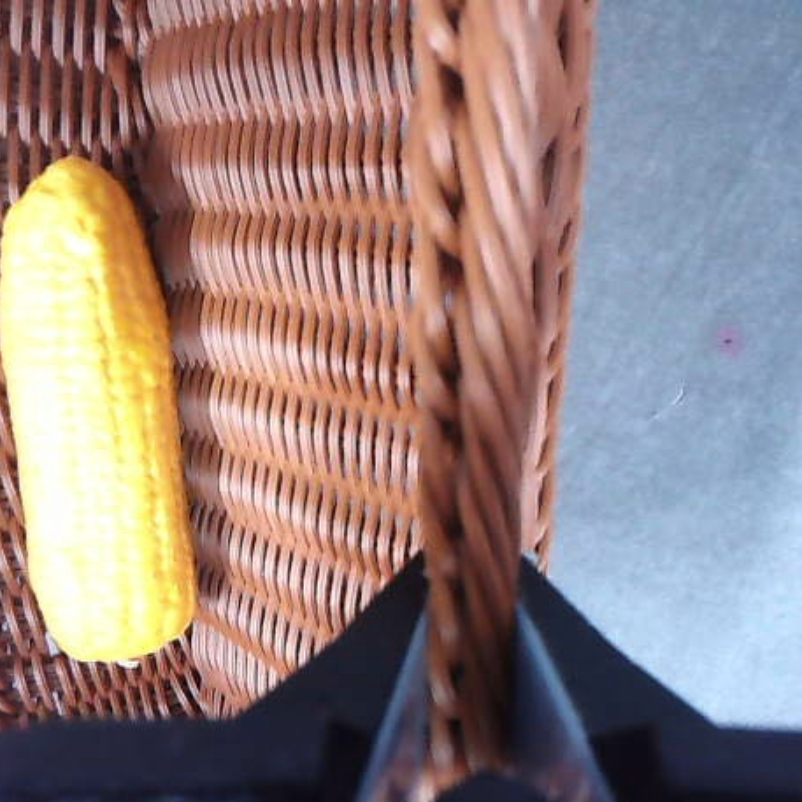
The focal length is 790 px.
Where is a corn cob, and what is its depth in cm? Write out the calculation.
Pixel: (93, 413)
Opposite edges: (63, 159), (122, 664)
Span in the image = sqrt((122 - 63)^2 + (664 - 159)^2) = 508 px
Real span ≈ 14.1 cm
Distance = focal length * real span / span in the image = 790 * 14.1 / 508 = 21.9 cm
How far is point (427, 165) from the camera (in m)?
0.10
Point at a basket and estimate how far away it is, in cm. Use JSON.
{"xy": [344, 299], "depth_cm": 18.9}
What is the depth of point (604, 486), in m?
0.32
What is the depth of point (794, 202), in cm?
29.1
